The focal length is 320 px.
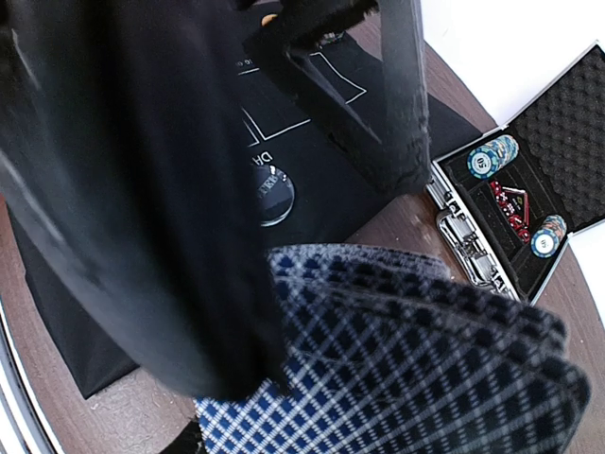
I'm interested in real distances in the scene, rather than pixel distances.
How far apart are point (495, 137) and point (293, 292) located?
0.458 meters

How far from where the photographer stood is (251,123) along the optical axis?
0.320 m

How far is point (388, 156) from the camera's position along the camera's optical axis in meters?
0.092

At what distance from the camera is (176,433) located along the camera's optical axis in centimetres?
20.1

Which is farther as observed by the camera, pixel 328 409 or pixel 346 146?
pixel 346 146

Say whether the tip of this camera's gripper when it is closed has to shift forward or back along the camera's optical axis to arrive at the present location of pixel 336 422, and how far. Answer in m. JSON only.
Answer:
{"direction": "back", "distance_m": 0.046}

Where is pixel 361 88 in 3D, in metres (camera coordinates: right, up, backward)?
(0.068, 0.169, -0.372)

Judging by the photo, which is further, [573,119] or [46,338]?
[573,119]

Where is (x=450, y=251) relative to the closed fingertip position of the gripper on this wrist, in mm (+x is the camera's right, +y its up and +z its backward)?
(159, 25, -244)

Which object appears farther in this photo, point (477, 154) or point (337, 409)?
point (477, 154)

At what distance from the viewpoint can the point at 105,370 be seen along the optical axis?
0.190 m

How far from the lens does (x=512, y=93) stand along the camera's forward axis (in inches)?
16.65

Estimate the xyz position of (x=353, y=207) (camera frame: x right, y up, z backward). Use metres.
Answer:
(0.042, 0.015, -0.290)

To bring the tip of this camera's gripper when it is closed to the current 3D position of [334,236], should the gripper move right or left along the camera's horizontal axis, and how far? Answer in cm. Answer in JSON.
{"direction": "right", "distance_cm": 2.2}

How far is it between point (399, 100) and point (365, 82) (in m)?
0.335

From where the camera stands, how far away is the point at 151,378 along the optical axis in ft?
0.698

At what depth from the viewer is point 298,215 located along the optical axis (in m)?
0.286

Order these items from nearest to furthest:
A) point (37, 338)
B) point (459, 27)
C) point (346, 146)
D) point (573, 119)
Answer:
point (346, 146)
point (37, 338)
point (573, 119)
point (459, 27)

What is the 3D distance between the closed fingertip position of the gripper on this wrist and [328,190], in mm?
225

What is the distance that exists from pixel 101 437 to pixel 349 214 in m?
0.289

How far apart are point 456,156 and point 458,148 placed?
13 millimetres

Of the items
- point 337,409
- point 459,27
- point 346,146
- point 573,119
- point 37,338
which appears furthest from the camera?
point 459,27

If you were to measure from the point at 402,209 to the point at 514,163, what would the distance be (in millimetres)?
228

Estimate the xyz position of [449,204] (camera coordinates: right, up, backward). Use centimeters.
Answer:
(15.0, 2.1, -31.5)

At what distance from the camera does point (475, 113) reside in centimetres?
45.5

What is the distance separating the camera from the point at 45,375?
182 millimetres

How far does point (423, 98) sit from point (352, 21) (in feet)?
0.117
